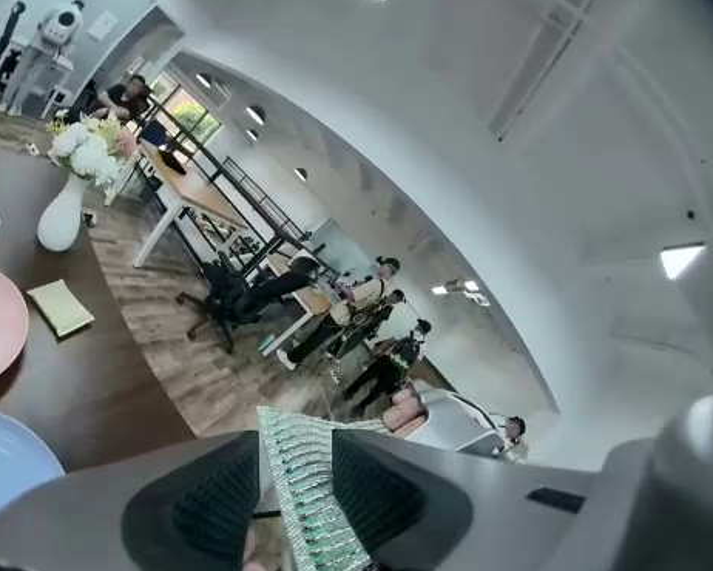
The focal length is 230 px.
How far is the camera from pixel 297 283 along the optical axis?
1.61 meters

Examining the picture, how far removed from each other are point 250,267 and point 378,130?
1992 millimetres

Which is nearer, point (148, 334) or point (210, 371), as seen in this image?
point (148, 334)

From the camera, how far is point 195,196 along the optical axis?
4.943 feet

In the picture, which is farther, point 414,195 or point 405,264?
point 405,264

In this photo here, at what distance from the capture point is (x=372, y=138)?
238.2 cm

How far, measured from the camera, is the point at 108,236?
4.122ft

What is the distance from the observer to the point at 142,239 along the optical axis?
165.6 centimetres

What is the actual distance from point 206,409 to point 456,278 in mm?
4903

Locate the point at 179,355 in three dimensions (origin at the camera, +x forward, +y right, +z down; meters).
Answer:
(1.242, -1.189, 0.459)

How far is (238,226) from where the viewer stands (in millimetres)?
2113

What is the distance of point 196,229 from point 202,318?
1542mm

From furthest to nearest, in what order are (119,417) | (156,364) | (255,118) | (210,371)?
(255,118) > (210,371) > (156,364) > (119,417)

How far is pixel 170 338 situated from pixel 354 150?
2.53 metres

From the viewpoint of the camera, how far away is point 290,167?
14.736 feet

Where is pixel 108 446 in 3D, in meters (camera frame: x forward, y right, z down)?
(0.182, -0.384, 0.251)

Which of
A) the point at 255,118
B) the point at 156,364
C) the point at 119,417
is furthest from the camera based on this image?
the point at 255,118

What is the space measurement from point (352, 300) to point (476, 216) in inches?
60.70

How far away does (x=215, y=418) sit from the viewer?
114.2 cm

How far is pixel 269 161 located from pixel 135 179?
2772mm

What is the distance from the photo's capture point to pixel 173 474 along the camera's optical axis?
1.70 inches

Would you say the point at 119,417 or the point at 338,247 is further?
the point at 338,247

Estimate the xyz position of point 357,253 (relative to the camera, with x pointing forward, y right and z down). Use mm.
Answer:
(4998, 24, -668)
